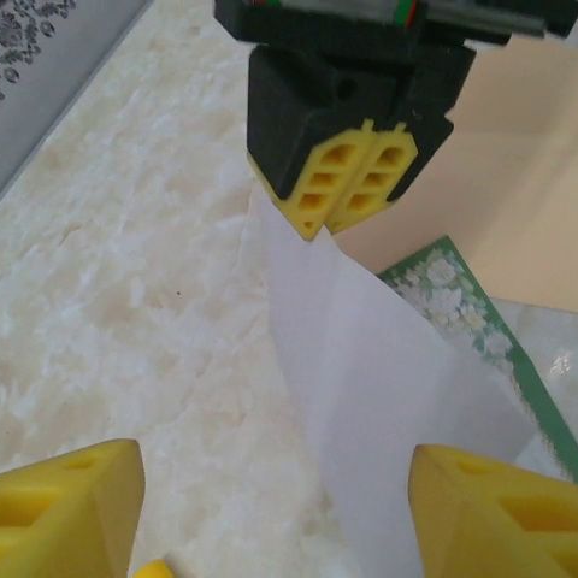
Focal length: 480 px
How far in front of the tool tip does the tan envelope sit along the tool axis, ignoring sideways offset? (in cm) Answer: 20.9
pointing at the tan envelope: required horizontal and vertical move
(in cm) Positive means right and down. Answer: [+15.8, -0.7]
